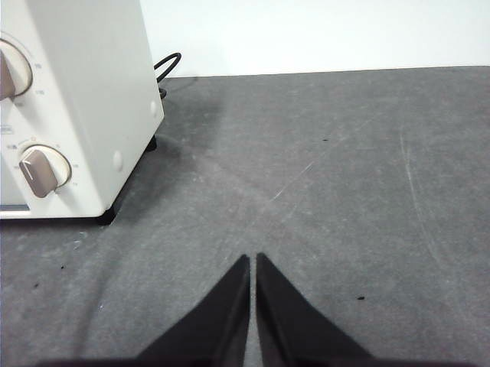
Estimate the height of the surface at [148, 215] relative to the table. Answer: 0 mm
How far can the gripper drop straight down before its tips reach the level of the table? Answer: 116 mm
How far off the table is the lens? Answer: 209 mm
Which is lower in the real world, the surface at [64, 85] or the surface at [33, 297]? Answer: the surface at [33, 297]
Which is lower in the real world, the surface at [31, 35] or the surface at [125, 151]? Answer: the surface at [125, 151]
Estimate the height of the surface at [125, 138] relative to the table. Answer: 63 mm
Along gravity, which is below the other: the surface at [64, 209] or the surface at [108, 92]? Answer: the surface at [64, 209]
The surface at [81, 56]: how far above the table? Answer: 149 mm
